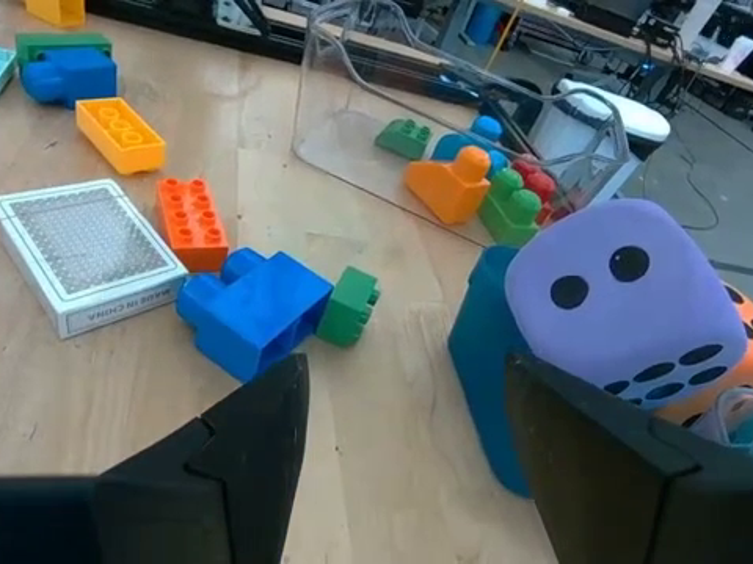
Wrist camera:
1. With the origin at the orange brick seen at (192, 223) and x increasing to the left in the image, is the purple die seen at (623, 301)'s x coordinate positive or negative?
Negative.
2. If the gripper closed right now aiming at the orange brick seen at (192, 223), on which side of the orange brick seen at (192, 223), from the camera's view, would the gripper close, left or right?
Right.
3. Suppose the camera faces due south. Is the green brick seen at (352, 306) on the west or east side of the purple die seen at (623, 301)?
East.
